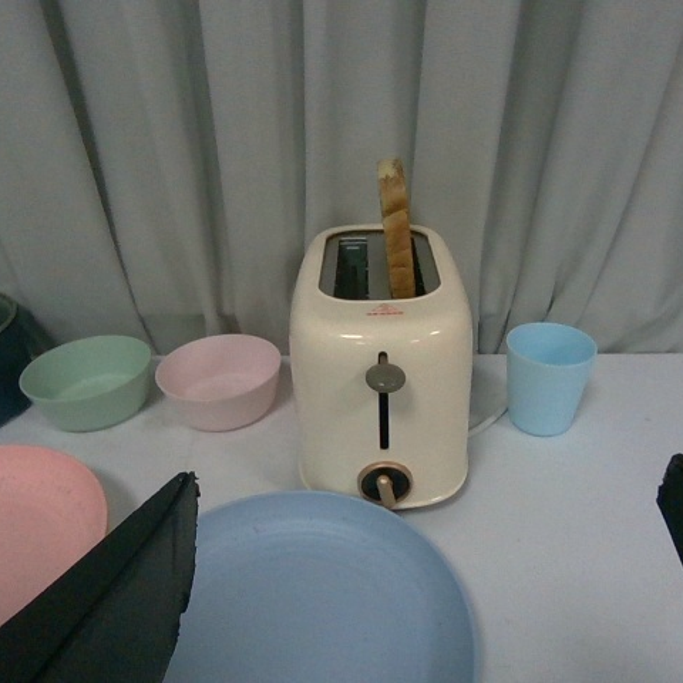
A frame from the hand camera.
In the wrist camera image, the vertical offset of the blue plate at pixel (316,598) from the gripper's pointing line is 253 millimeters down.
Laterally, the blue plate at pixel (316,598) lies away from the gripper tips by 37 millimeters to the left.
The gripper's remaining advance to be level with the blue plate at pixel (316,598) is 159 millimeters.
